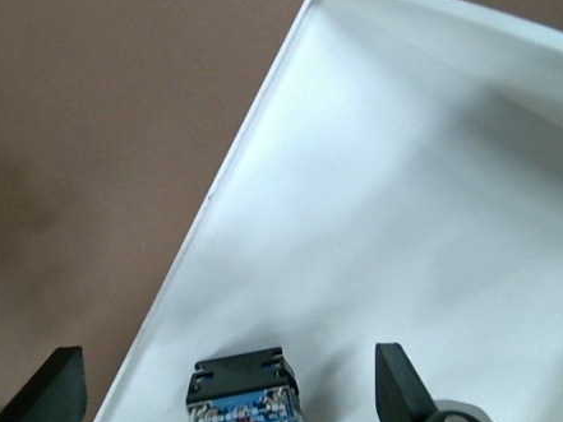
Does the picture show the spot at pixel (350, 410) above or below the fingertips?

below

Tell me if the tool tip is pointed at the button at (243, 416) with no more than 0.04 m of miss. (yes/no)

yes

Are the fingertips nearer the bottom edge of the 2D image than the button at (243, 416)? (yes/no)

no

